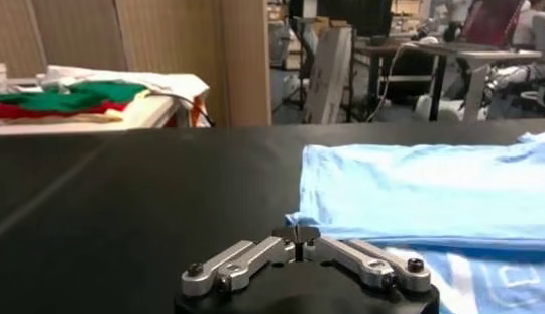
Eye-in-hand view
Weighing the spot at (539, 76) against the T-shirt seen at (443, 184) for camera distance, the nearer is the T-shirt seen at (443, 184).
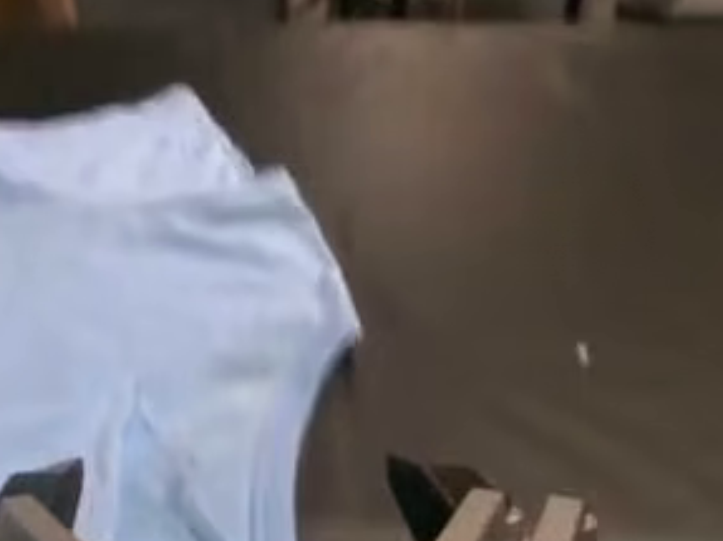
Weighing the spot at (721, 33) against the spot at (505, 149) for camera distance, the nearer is the spot at (505, 149).
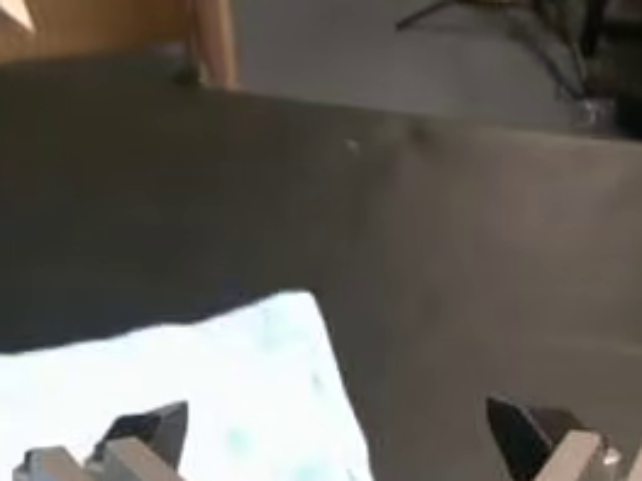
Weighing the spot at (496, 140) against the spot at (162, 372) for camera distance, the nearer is the spot at (162, 372).
